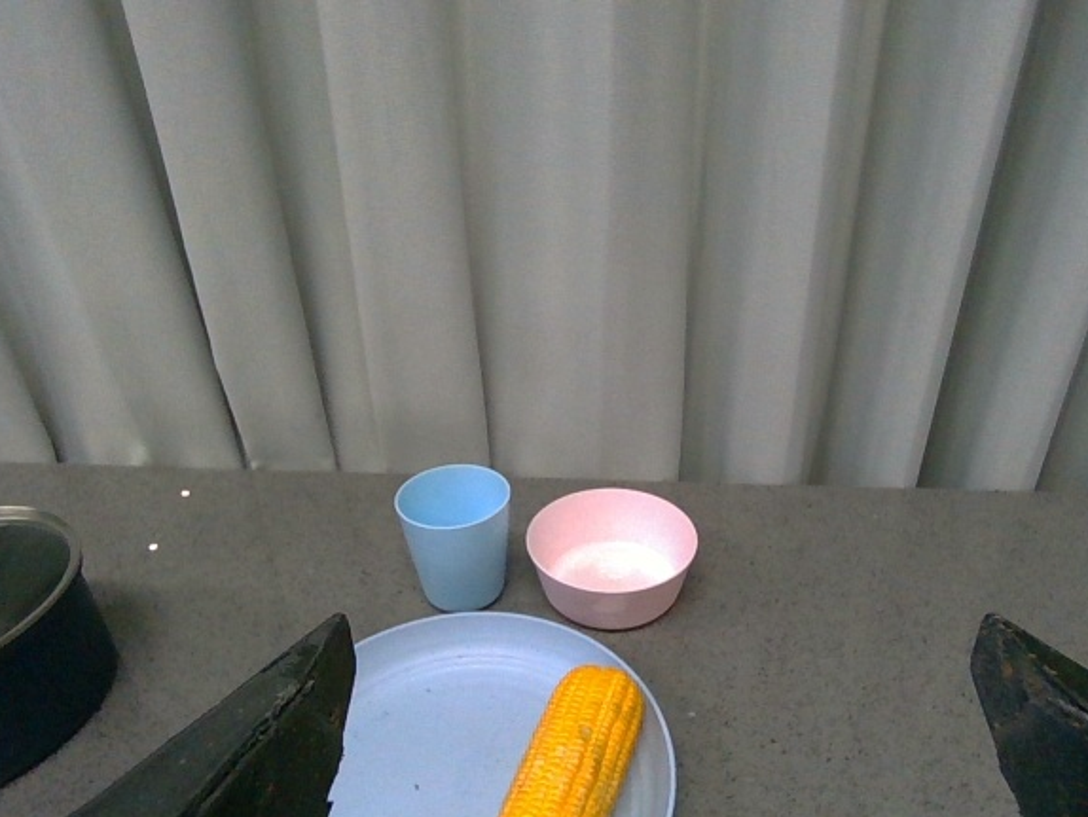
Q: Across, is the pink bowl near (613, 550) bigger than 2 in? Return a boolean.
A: True
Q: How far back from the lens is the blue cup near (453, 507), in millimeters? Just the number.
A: 550
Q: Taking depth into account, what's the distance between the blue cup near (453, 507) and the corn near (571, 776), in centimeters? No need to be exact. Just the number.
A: 24
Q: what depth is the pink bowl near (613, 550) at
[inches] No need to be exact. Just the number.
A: 23
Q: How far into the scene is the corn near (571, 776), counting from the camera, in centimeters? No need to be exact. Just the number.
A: 36
